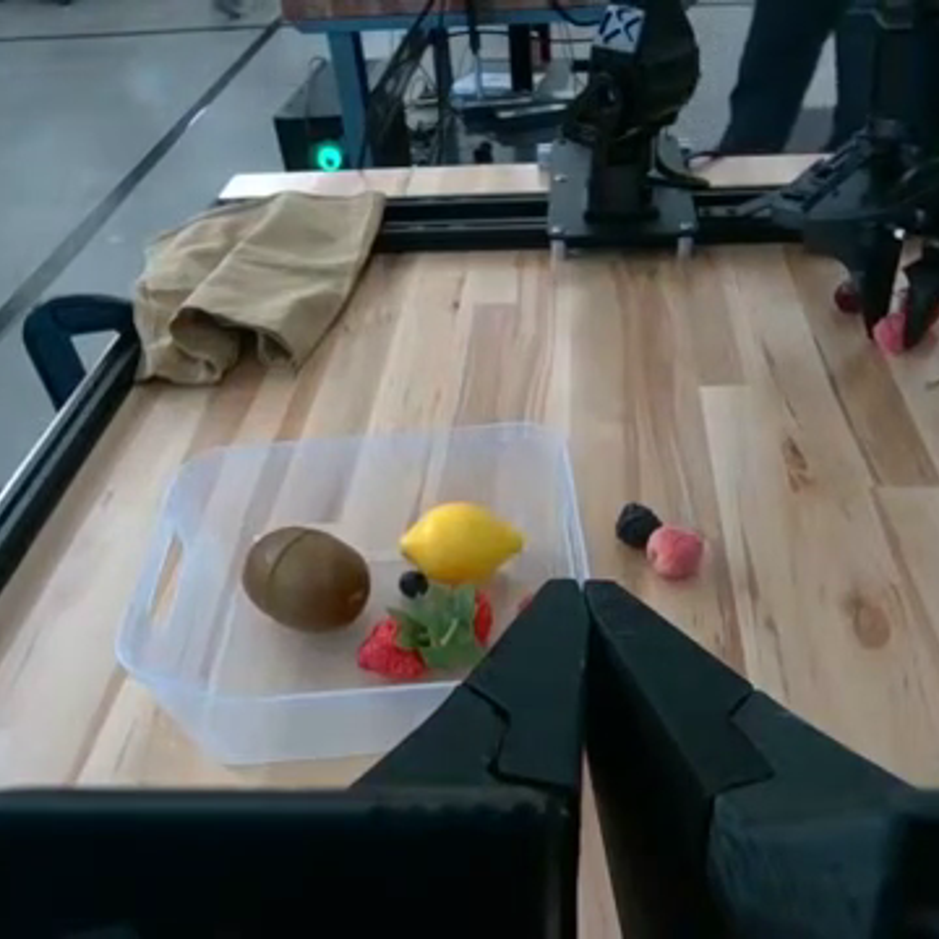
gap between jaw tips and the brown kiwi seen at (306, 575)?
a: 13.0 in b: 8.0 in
a

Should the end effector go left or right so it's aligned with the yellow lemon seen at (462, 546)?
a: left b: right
a

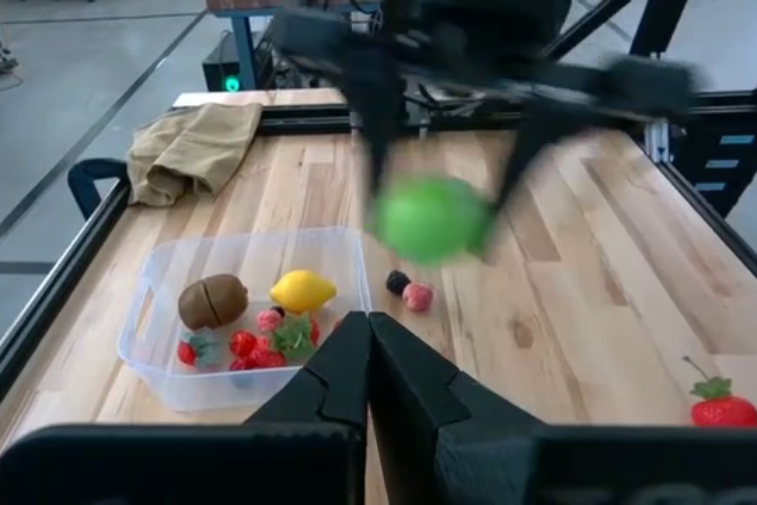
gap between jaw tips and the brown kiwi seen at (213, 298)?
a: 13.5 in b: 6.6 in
a

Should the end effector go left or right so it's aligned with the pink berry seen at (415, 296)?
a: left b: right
b

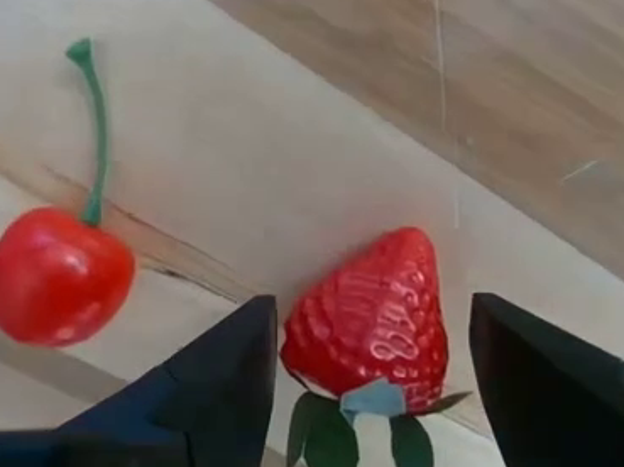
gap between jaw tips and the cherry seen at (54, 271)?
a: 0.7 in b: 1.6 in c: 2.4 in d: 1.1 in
c

